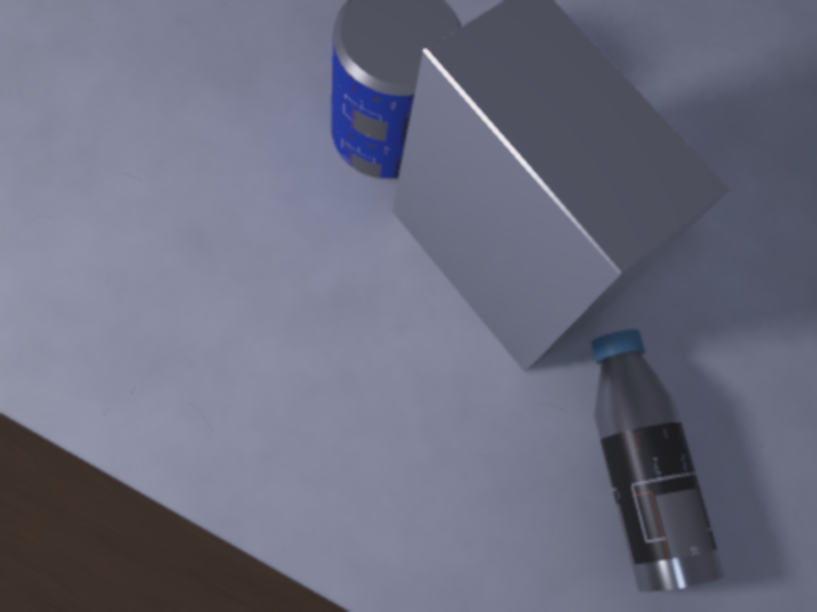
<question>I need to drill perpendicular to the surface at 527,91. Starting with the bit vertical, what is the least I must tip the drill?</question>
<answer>~0°</answer>
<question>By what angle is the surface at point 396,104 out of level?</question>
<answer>~90°</answer>
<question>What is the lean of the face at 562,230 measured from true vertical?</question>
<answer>~0°</answer>
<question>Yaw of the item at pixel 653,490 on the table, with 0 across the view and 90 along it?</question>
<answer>~79°</answer>
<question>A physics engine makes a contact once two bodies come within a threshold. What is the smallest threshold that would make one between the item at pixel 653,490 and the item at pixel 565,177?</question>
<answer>~1 centimeter</answer>
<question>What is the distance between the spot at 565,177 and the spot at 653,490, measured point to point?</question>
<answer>~20 centimeters</answer>
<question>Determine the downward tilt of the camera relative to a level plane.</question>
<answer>~71°</answer>
